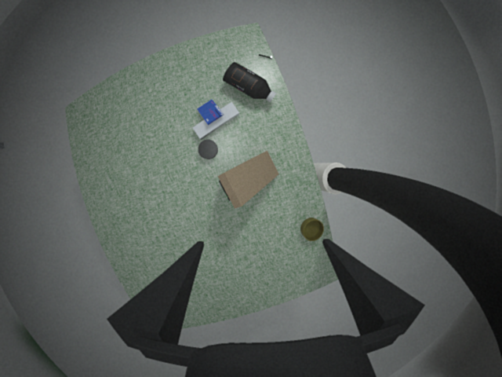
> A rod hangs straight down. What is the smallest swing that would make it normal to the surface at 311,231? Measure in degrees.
1 deg
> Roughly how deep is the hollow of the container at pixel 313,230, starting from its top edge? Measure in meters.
0.024 meters
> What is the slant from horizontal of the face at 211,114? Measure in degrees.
30 deg
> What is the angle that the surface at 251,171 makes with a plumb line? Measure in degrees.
38 deg
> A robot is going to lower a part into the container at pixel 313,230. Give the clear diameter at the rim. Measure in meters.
0.060 meters
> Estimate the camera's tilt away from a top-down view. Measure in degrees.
8 deg
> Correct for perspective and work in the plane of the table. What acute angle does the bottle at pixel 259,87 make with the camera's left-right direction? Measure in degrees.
33 deg
